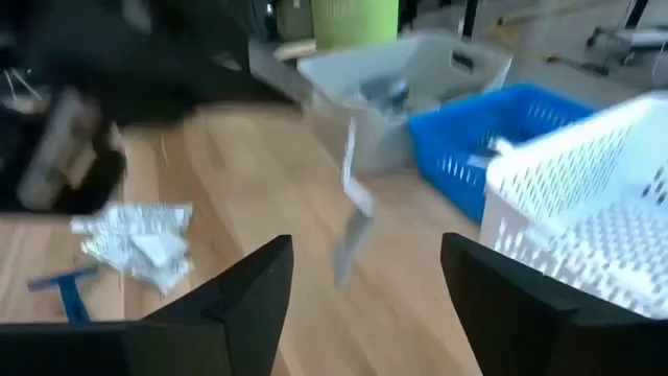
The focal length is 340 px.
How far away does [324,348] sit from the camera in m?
0.21

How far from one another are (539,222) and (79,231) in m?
0.34

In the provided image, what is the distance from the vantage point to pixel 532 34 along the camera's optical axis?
130.31 inches

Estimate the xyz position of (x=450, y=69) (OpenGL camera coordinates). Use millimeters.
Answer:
(135, 145, -413)

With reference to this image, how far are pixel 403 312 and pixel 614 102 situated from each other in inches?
106.45

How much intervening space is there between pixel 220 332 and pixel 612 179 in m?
0.34

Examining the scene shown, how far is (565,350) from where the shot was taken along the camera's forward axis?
5.6 centimetres

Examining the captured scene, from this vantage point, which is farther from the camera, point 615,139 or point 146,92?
point 615,139

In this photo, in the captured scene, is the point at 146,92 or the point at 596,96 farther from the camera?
the point at 596,96

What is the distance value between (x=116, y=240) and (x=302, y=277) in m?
0.16

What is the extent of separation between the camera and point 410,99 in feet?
1.38

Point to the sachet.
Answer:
(358, 198)

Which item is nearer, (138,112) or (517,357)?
(517,357)

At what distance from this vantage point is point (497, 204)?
186 mm

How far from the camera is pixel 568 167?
244 mm

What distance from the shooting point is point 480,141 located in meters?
0.36

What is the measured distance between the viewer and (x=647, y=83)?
2.38 meters

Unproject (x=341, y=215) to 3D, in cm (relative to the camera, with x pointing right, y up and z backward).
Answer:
(0.1, -2.4, -29.7)
